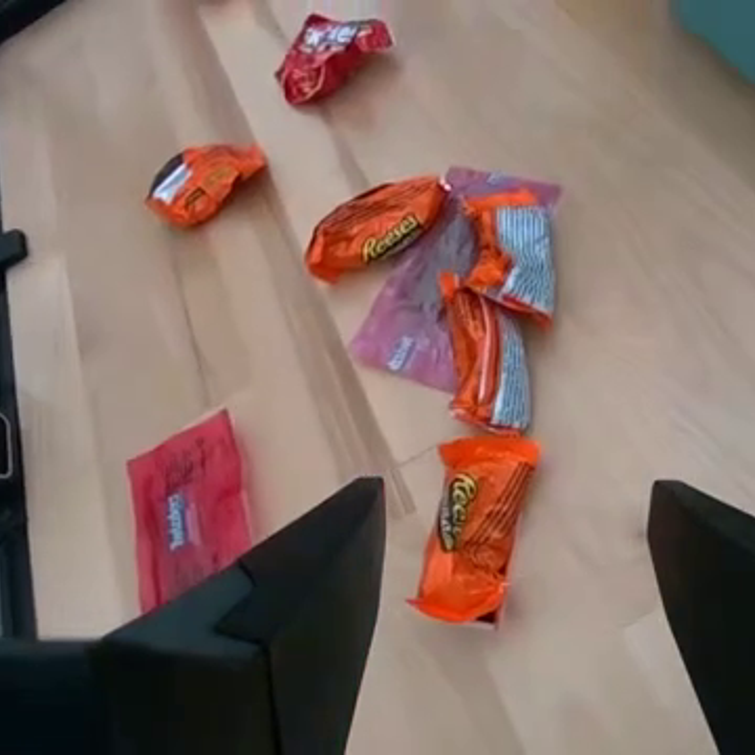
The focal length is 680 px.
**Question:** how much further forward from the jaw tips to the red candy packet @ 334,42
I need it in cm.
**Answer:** 34.0 cm

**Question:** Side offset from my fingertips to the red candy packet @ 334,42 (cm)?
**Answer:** left by 8.1 cm

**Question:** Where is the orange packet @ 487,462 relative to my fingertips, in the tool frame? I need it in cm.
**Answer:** right by 0.1 cm / down by 6.3 cm / forward by 13.4 cm

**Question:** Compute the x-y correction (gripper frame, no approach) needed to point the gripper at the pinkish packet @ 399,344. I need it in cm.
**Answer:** left by 3.6 cm / down by 3.6 cm

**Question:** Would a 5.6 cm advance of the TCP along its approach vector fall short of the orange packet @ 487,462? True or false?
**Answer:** true

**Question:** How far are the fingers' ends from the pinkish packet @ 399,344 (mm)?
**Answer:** 204 mm

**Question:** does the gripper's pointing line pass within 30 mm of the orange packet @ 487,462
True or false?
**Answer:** false

